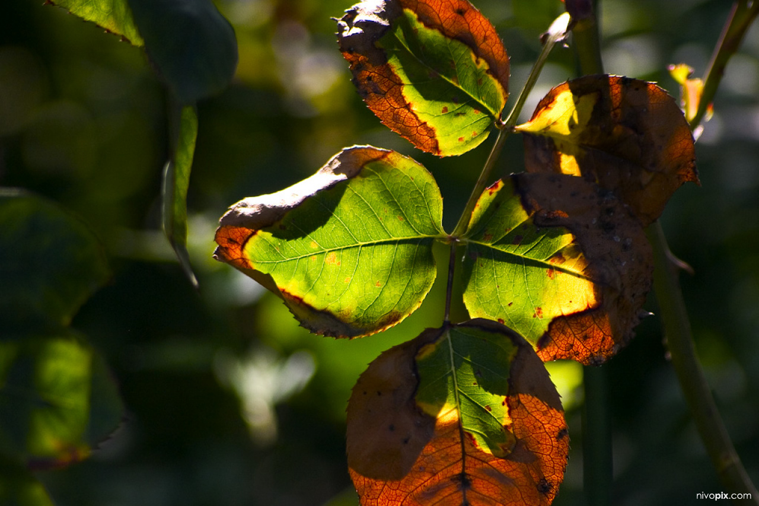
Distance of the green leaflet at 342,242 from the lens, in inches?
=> 6.8 inches
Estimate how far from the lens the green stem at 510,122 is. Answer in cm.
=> 18.4 centimeters
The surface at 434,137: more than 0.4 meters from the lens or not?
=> no
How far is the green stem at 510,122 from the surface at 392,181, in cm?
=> 2.6 centimeters
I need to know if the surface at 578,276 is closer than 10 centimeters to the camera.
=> no
